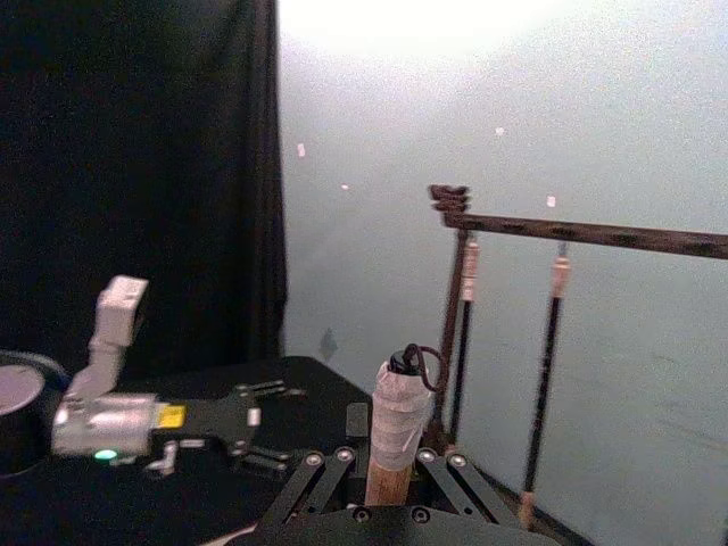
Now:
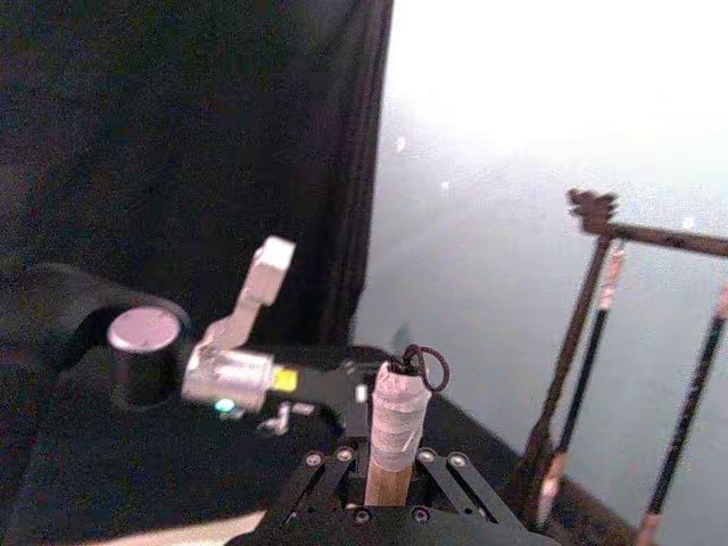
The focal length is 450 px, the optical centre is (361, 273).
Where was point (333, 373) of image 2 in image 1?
[225, 401]
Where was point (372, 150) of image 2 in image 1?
[275, 158]
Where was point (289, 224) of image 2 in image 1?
[198, 243]
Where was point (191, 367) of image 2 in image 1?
[60, 423]
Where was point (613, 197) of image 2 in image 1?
[465, 190]
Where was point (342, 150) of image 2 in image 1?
[244, 161]
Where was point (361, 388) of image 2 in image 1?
[253, 412]
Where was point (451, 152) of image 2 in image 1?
[345, 153]
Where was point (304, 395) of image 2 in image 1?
[192, 429]
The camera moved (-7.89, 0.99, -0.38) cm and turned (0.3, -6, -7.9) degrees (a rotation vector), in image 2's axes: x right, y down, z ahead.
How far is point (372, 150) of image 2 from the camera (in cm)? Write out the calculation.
Same point in image 1: (275, 158)
Lens distortion: small
With the camera's turn undone = (275, 158) rotated by (-0.3, 6, 7.9) degrees = (339, 155)
Shift in x = 339 - 372 = -33 px
Pixels from centre = 339 - 361 = -22 px
Depth = (focal length · move right - pixels from centre · move ahead) / shift = (450 · (-7.89) - (-22) · (-0.38)) / (-33) = (-3550.5 - 8.36) / (-33) = -3558.86 / (-33) = 107.8 cm
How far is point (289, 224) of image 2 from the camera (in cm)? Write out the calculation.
Same point in image 1: (198, 243)
Lens distortion: small
With the camera's turn undone = (198, 243) rotated by (-0.3, 6, 7.9) degrees = (255, 228)
Shift in x = 255 - 289 = -34 px
Pixels from centre = 255 - 361 = -106 px
Depth = (focal length · move right - pixels from centre · move ahead) / shift = (450 · (-7.89) - (-106) · (-0.38)) / (-34) = (-3550.5 - 40.28) / (-34) = -3590.78 / (-34) = 105.6 cm
